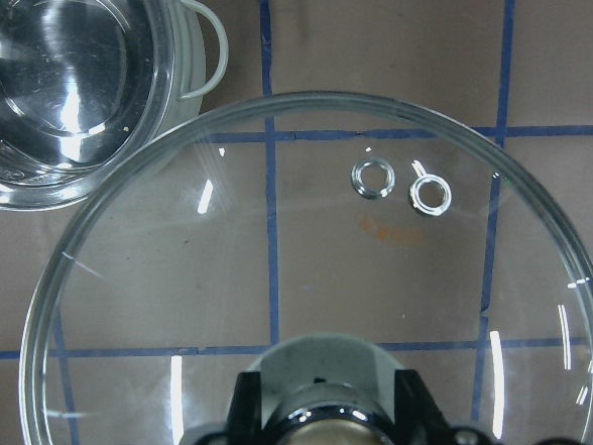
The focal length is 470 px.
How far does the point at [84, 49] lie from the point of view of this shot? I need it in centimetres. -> About 42.4 centimetres from the camera.
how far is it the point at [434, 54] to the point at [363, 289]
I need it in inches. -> Roughly 10.0 inches in a straight line.
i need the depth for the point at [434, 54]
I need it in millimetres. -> It's roughly 462 millimetres from the lens.
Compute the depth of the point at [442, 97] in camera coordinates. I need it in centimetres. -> 47.1 centimetres or so.
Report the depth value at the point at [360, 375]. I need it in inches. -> Maybe 6.1 inches.
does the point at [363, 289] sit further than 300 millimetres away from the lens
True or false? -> true
